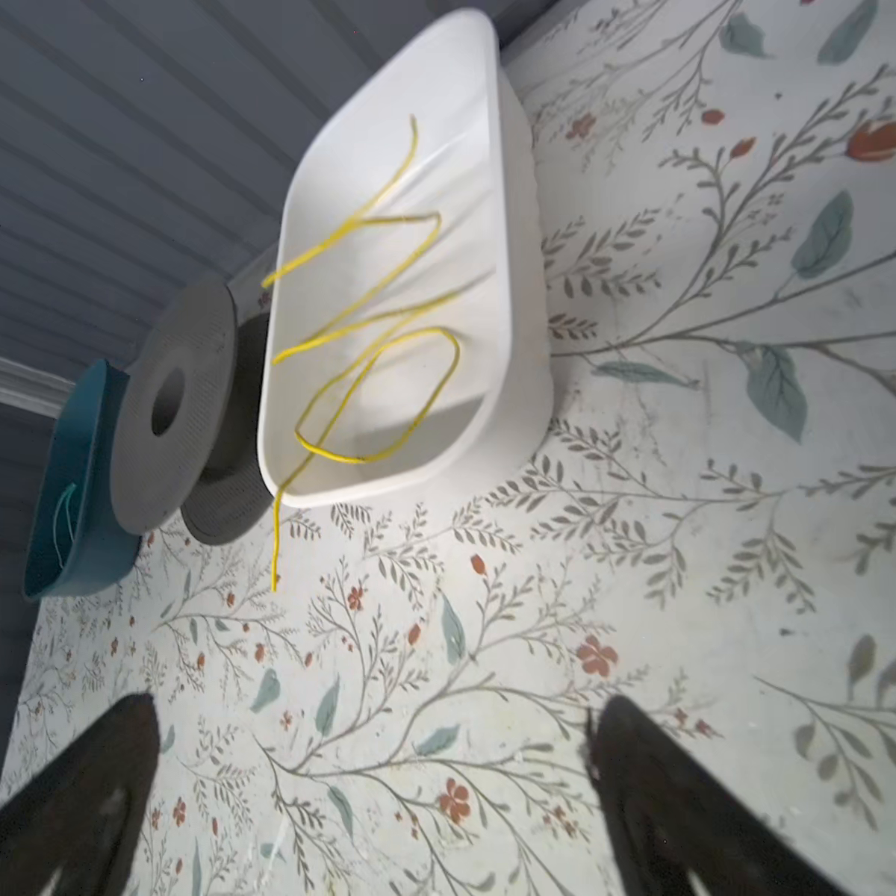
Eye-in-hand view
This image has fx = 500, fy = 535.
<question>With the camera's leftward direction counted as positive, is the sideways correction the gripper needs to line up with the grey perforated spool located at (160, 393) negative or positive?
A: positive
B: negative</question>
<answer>A</answer>
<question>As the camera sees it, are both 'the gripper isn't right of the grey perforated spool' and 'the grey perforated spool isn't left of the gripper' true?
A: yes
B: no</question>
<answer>B</answer>
